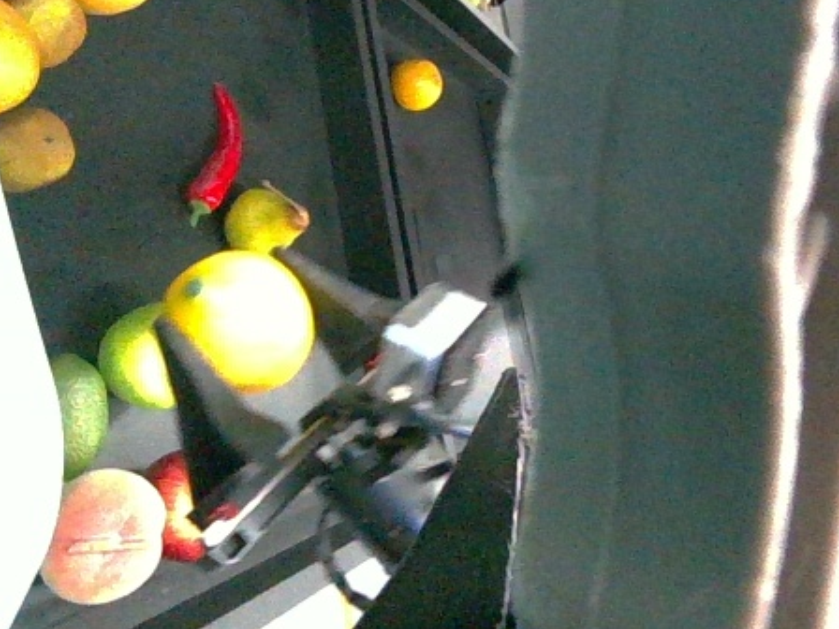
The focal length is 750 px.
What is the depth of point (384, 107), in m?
0.917
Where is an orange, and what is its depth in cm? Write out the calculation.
Position in the image: (414, 77)
Endpoints: (417, 60), (417, 111)
Size in the image = 111 - 60 = 51 px
Real size ≈ 7.4 cm
Distance from the camera = focal length × real size / size in the image = 750 × 7.4 / 51 = 108.8 cm
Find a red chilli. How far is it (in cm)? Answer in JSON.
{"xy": [210, 186], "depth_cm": 65.7}
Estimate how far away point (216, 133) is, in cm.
71.6
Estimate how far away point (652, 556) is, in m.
0.059
